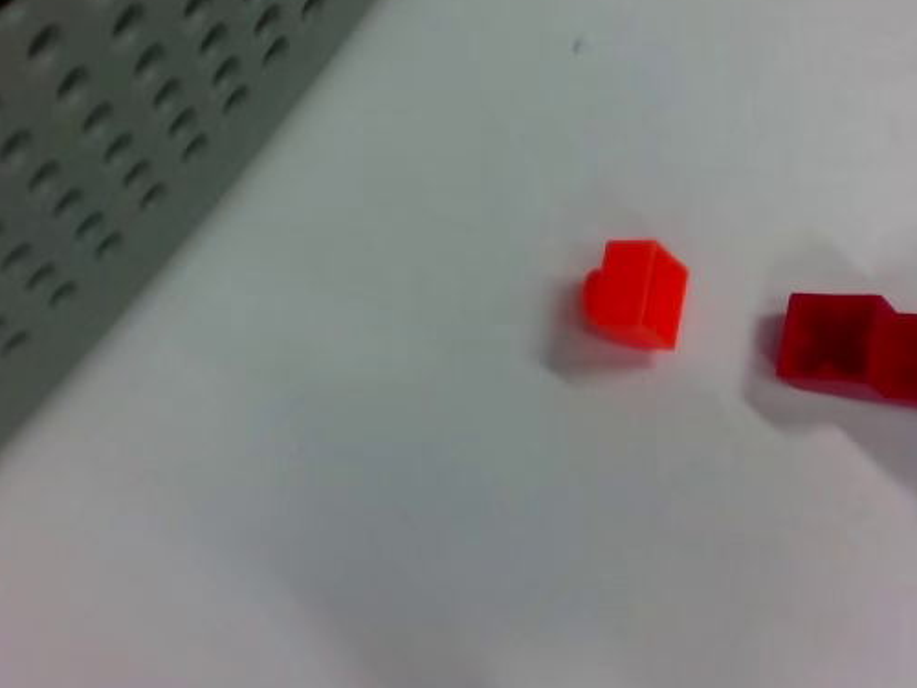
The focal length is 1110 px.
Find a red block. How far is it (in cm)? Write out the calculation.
Pixel: (633, 299)
Edges: (624, 343), (644, 240)
Span in the image = √((644 − 624)² + (343 − 240)²) = 105 px
True span ≈ 1.9 cm
Distance = focal length × true span / span in the image = 1110 × 1.9 / 105 = 20.1 cm
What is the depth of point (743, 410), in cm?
20.2
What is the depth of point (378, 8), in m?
0.223
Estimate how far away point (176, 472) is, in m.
0.204
